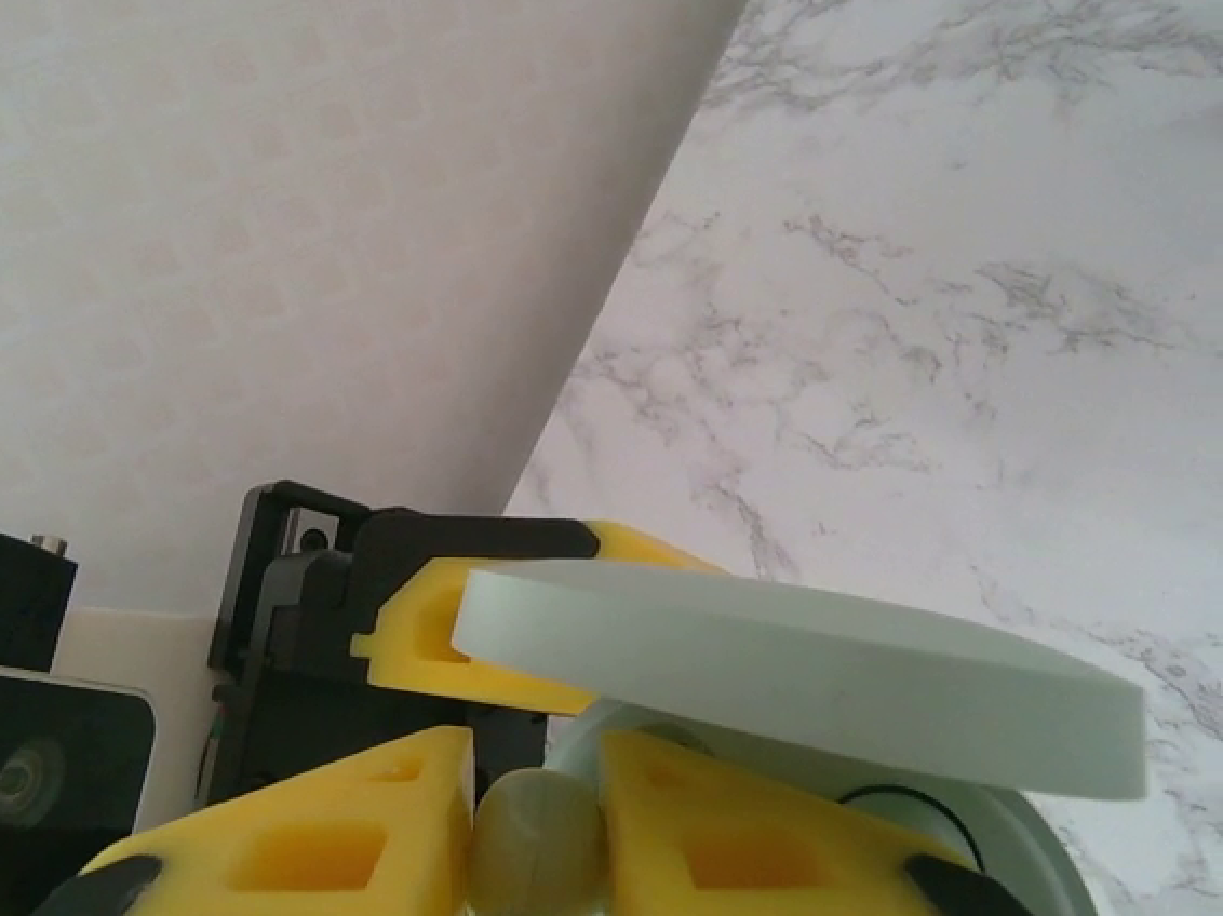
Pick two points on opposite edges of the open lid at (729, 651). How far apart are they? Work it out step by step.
True span ≈ 5.3 cm
Endpoints: (465, 596), (1146, 739)
Span in pixels = √((1146 - 465)² + (739 - 596)²) = 696 px
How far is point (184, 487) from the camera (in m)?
0.61
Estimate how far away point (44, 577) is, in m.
0.11
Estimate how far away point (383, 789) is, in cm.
7.4
